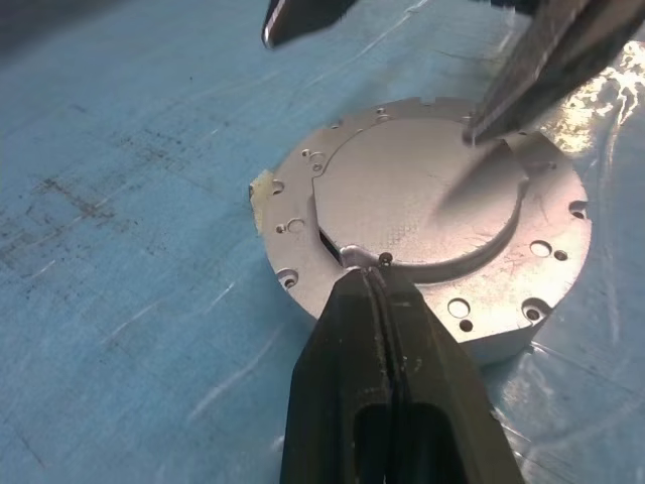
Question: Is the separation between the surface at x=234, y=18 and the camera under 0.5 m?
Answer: Yep.

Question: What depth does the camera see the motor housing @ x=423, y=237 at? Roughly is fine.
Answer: 0.10 m.

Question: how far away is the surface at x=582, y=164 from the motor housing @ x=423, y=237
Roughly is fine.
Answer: 0.11 m.

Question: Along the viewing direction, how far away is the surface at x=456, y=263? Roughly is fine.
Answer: 0.10 m.

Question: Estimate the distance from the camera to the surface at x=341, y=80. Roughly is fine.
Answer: 0.23 m.

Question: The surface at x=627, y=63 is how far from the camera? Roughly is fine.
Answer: 0.20 m.

